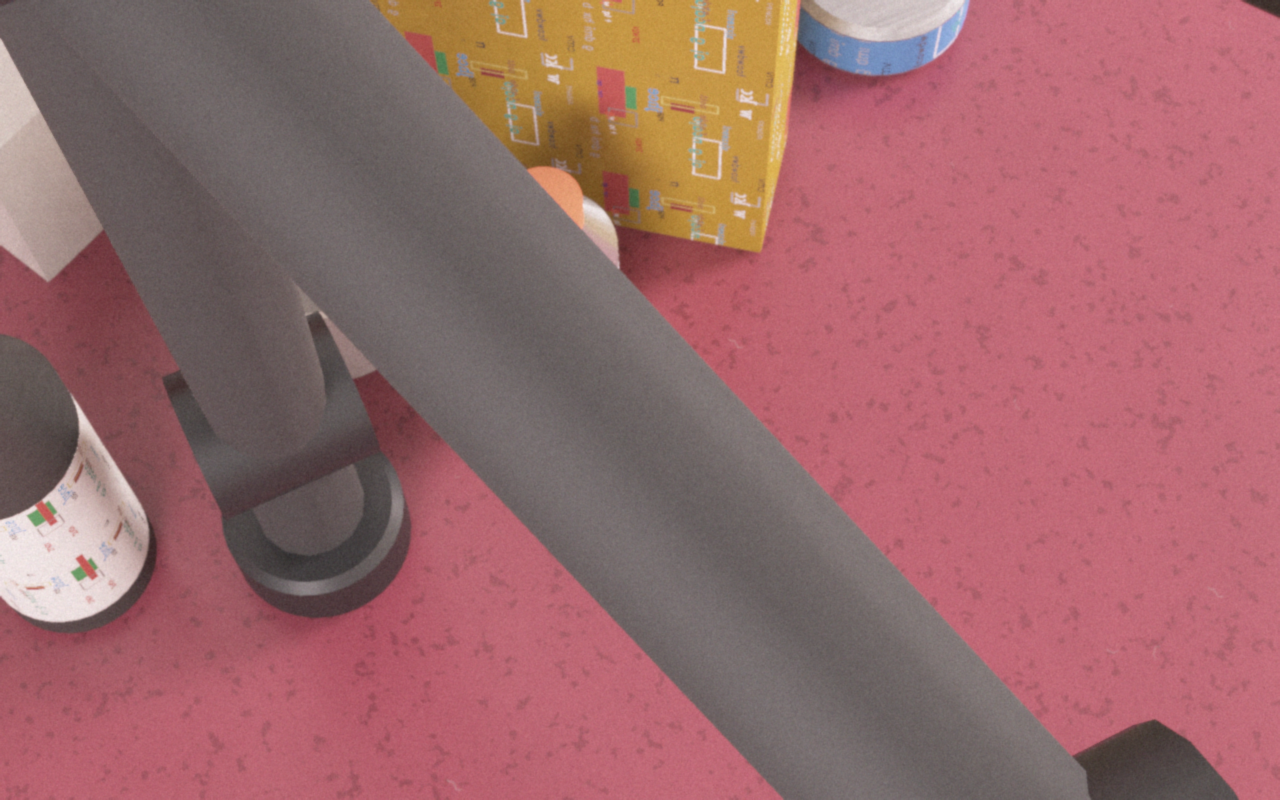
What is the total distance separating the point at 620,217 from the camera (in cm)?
88.1

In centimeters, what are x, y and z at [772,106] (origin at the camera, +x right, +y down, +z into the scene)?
(5.1, -11.2, 77.8)

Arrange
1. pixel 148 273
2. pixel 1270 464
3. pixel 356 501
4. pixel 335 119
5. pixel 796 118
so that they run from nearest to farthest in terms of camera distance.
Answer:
pixel 335 119
pixel 148 273
pixel 356 501
pixel 1270 464
pixel 796 118

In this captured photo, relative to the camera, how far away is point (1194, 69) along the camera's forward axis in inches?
36.17

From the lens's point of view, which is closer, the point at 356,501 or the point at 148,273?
the point at 148,273

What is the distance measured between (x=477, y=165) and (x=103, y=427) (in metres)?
0.559

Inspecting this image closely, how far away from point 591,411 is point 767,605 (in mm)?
43

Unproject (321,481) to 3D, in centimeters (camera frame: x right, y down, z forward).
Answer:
(-11.5, 2.9, 73.7)

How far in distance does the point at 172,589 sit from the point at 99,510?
0.261ft

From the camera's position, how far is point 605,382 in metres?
0.328

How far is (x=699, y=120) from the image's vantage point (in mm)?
797

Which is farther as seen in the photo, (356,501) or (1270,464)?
(1270,464)

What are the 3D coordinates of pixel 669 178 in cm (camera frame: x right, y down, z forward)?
(1.2, -9.2, 84.2)

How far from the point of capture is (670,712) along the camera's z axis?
0.796 metres

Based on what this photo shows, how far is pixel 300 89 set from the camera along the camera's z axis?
322mm

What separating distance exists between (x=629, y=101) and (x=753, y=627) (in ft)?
1.610

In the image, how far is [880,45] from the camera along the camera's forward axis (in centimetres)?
89.3

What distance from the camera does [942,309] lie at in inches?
34.22

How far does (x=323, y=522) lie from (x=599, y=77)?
20.0cm

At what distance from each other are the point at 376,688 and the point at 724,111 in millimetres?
264

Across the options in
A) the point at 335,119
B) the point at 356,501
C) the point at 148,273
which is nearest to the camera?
the point at 335,119

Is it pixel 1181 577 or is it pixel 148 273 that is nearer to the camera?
pixel 148 273

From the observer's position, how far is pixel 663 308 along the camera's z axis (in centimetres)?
87.1
